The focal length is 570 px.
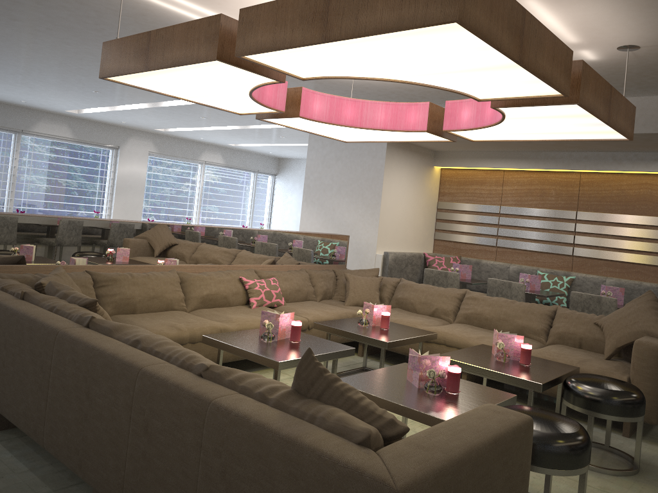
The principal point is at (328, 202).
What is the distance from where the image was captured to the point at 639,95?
4.88 m

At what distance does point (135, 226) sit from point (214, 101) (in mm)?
1138

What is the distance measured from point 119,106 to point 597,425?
25.5 ft

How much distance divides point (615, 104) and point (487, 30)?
1.72 metres

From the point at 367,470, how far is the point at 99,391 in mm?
1186

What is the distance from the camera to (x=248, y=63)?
2884 mm

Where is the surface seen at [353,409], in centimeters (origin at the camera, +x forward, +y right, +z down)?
(166, 7, 61)

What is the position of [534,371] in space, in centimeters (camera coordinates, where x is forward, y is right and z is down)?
(333, 120, 100)

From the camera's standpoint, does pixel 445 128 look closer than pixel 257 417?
No

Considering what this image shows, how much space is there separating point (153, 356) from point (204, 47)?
1.51m

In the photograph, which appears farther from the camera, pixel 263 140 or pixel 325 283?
pixel 263 140

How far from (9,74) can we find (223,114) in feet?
8.91

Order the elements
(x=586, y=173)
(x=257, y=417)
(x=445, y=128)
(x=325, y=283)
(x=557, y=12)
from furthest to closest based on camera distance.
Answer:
1. (x=586, y=173)
2. (x=325, y=283)
3. (x=445, y=128)
4. (x=557, y=12)
5. (x=257, y=417)

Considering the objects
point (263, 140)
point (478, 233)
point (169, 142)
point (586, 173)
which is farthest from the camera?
point (169, 142)

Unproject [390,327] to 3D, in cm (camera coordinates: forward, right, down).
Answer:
(428, 46, 94)

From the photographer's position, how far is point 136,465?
6.14 ft

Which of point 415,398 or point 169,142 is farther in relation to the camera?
point 169,142

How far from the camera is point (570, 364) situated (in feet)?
12.5

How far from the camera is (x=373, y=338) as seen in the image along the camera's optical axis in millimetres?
3813

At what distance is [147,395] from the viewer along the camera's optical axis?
187cm

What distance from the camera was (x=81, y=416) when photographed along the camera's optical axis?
83.8 inches

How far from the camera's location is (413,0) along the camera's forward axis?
2016 millimetres

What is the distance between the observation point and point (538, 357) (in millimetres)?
3729
